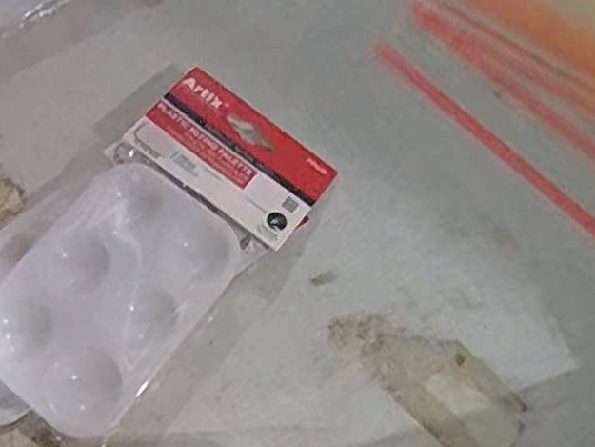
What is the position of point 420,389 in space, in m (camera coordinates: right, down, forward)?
(0.059, 0.080, 0.333)

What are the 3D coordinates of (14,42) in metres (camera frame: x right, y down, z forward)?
(-0.168, -0.107, 0.386)

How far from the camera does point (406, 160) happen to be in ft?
1.233

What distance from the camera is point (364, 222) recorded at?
0.360m

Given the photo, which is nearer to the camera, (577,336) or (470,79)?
(577,336)

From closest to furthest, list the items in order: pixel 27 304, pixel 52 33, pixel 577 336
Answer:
pixel 27 304 < pixel 577 336 < pixel 52 33

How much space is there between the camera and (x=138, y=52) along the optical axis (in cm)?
39.1

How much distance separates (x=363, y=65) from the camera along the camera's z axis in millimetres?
398

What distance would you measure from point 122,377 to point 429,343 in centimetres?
15.1

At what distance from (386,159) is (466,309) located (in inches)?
3.54

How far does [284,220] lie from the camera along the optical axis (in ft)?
1.138

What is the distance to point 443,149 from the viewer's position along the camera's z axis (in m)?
0.381

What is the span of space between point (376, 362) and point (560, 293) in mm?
102

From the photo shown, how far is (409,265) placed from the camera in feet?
1.165

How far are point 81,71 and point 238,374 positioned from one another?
19.8 centimetres

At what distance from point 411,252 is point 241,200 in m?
0.093

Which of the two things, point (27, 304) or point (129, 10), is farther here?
point (129, 10)

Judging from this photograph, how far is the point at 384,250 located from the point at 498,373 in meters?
0.081

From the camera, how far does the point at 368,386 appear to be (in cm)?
33.2

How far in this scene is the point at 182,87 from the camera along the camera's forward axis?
1.180ft

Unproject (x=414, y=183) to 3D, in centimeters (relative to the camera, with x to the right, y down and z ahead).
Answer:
(6.3, -2.2, 37.3)

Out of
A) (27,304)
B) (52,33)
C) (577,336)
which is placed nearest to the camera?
(27,304)
